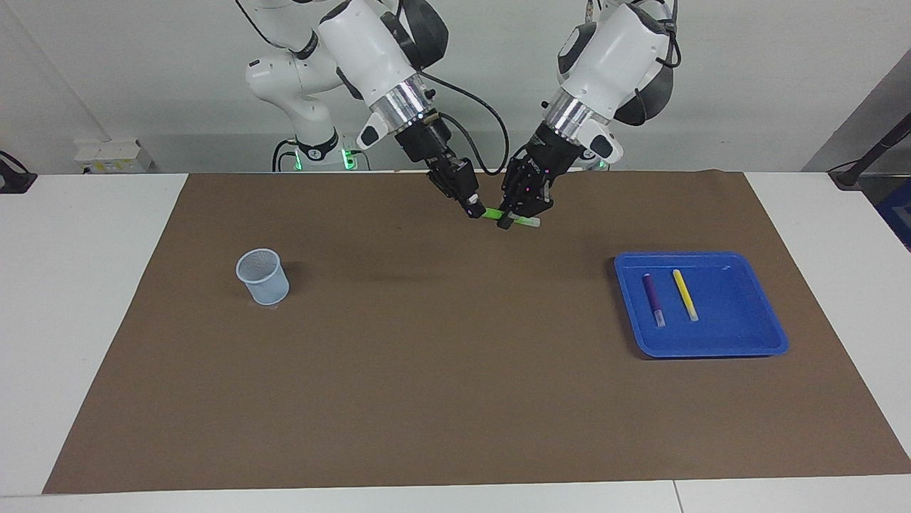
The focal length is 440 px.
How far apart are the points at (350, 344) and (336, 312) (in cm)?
8.8
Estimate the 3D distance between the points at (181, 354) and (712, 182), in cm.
141.0
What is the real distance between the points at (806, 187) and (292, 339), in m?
1.440
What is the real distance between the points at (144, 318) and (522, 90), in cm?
147.5
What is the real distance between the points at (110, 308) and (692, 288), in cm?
132.9
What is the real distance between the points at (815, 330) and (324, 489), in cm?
108.8
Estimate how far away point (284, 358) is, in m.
0.918
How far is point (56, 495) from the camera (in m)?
0.763
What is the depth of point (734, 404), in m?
0.877
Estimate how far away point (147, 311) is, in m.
0.968
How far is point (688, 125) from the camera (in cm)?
193.6
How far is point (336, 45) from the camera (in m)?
0.579
